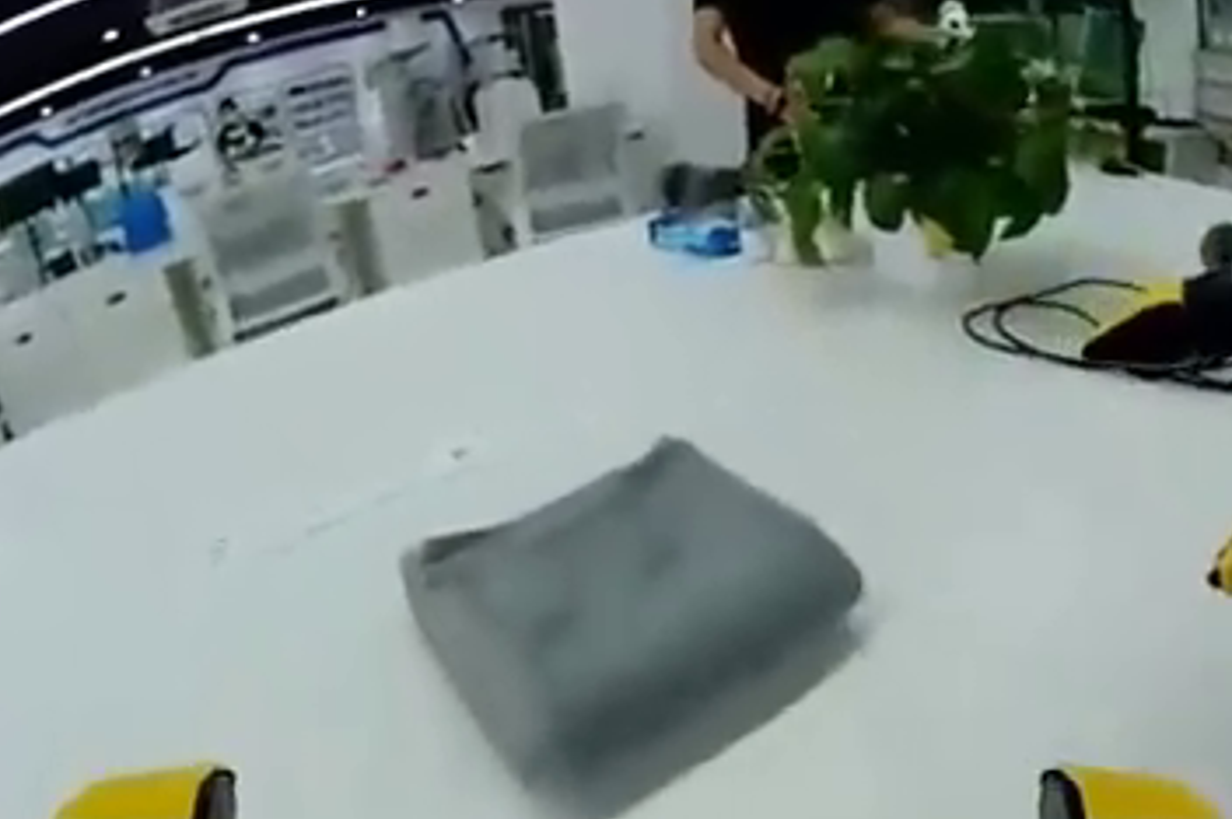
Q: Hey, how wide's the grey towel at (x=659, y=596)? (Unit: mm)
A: 193 millimetres
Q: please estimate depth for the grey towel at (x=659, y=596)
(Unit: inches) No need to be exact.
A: 13 inches
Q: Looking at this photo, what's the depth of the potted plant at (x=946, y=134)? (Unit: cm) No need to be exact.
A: 64 centimetres
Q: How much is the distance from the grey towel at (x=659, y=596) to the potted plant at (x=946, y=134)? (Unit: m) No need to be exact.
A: 0.55 metres
